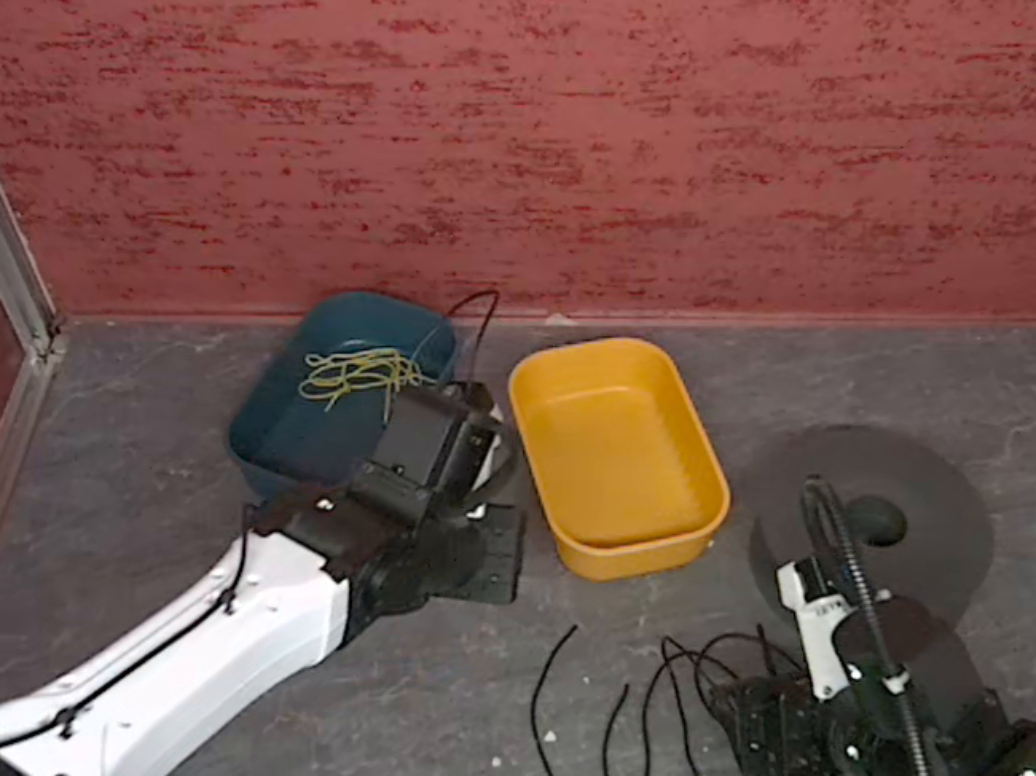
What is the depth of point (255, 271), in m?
1.23
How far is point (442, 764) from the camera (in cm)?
93.0
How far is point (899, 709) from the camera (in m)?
0.64
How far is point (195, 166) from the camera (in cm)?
112.1
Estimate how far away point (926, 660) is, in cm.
62.1
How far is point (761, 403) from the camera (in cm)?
117.0
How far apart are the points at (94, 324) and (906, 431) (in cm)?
86.2
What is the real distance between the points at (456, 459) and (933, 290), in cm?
75.2
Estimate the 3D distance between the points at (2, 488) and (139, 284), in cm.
25.8
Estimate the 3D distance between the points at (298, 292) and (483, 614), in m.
0.43
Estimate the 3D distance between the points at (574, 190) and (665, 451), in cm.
27.1
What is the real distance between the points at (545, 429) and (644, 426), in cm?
10.0
